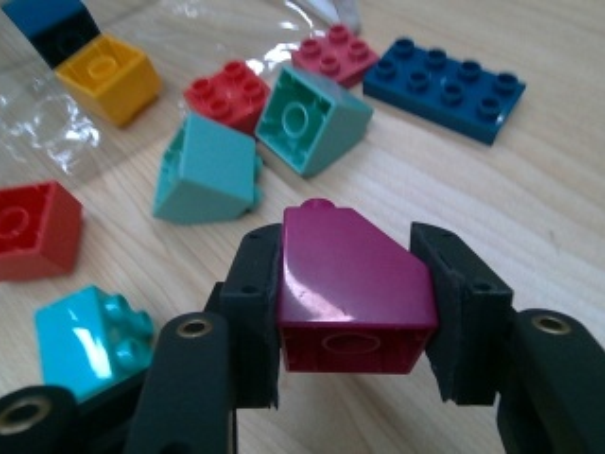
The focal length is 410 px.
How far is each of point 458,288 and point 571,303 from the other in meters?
0.091

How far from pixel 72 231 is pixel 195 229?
0.161 ft

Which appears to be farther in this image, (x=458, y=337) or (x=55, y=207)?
(x=55, y=207)

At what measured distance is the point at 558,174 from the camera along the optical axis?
0.523 feet

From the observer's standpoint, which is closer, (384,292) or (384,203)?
(384,292)

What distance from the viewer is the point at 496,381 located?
7.2 centimetres

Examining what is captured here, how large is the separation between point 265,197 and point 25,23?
14.5 centimetres

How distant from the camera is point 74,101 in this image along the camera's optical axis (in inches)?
8.46

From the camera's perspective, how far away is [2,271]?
0.155 m

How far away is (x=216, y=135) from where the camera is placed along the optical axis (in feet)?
0.520

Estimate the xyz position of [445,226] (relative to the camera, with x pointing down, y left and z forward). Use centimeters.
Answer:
(0.0, -5.4, 15.5)

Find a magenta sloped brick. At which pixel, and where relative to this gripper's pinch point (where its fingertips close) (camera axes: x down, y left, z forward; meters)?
(350, 284), offset (0.006, 0.001, -0.026)

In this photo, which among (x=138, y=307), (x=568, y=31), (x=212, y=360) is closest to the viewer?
(x=212, y=360)

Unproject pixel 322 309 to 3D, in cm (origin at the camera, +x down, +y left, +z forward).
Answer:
(1.6, -0.4, 8.2)

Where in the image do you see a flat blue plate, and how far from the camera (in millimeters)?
(445, 86), 171 millimeters

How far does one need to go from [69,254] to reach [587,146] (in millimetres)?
212

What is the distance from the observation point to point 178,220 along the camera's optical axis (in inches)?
6.50

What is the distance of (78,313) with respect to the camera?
0.120 meters

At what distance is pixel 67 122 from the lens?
208 millimetres
